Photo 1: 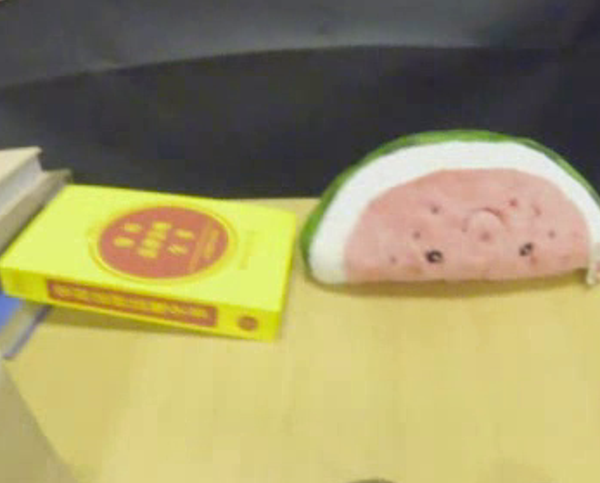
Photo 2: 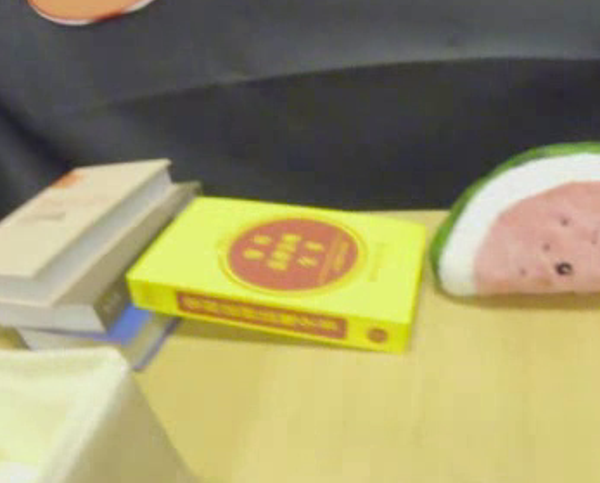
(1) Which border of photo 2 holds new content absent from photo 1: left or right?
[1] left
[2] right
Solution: [1]
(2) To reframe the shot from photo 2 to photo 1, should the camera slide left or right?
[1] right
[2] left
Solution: [1]
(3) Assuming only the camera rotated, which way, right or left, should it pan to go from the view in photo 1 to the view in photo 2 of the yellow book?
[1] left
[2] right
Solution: [1]
